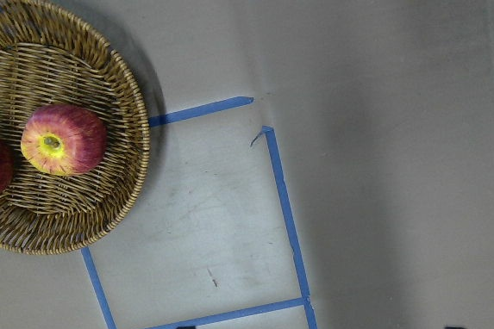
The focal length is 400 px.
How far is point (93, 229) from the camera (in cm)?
41.8
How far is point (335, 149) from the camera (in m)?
0.426
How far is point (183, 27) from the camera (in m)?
0.398
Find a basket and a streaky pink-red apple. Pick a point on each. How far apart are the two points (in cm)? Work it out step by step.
Basket: pixel (56, 60), depth ≈ 40.5 cm
Streaky pink-red apple: pixel (64, 139), depth ≈ 35.6 cm
Gap in the image plane ≈ 9.5 cm
Depth gap = 40.5 - 35.6 = 4.9 cm
Straight-line distance = √(gap in the image plane² + depth gap²) = √(9.5² + 4.9²) = 10.7 cm
